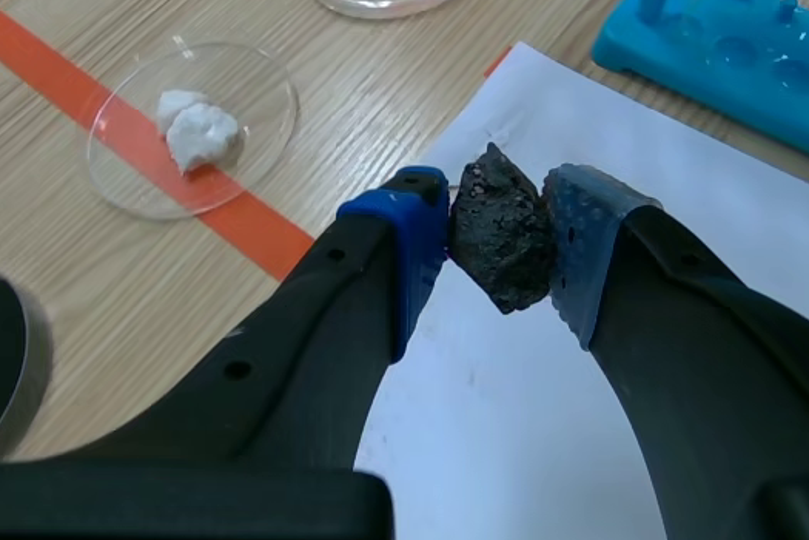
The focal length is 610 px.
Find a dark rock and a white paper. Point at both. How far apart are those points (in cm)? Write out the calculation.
Dark rock: pixel (501, 236), depth ≈ 12.8 cm
White paper: pixel (501, 442), depth ≈ 18.2 cm
Offset in the image plane ≈ 6.6 cm
Depth offset = 18.2 - 12.8 = 5.4 cm
Total distance = sqrt(offset in the image plane^2 + depth offset^2) = sqrt(6.6^2 + 5.4^2) = 8.5 cm
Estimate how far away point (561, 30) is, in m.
0.260
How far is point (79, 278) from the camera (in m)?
0.226
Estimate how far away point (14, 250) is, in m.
0.235
